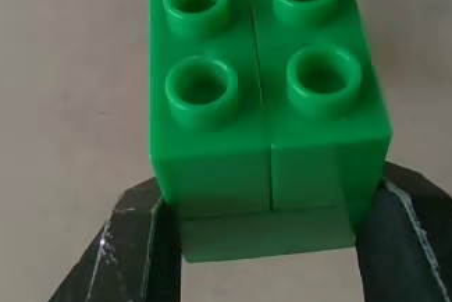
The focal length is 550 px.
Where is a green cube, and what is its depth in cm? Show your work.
Position in the image: (255, 105)
Edges: (149, 121), (384, 103)
Apparent size = sqrt((384 - 149)**2 + (121 - 103)**2) = 236 px
True size ~ 3.4 cm
Distance = focal length * true size / apparent size = 550 * 3.4 / 236 = 7.9 cm
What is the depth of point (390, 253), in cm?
7.9
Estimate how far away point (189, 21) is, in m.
0.084
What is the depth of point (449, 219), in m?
0.073
